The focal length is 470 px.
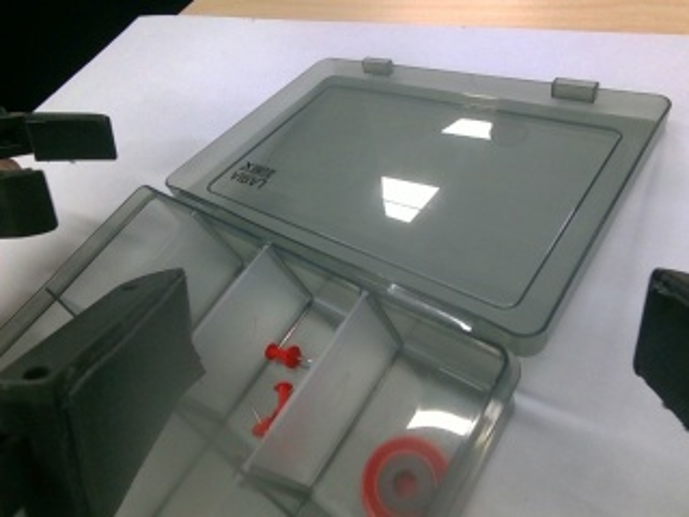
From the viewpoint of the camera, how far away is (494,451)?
0.146m

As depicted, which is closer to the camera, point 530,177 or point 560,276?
point 560,276

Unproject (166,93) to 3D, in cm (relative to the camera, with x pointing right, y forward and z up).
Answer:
(-14.1, 37.9, 13.1)

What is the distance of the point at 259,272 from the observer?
0.178 m

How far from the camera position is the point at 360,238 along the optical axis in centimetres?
21.3

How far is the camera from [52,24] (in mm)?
737

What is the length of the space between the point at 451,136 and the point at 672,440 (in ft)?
0.511

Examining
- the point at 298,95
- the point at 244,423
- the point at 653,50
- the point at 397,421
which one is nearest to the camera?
the point at 397,421

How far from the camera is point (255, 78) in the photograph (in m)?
0.341

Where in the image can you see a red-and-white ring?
(408, 474)

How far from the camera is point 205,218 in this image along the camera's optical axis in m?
0.207

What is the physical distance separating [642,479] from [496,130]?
0.155 m

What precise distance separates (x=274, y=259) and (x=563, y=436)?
11.6 cm

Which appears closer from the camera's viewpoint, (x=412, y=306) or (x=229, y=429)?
(x=412, y=306)

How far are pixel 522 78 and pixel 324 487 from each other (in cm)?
21.2

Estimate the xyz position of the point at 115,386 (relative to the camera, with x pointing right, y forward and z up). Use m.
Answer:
(-0.031, 0.064, -0.017)

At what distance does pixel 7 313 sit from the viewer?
28.7 cm

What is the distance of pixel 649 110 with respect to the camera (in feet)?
0.631
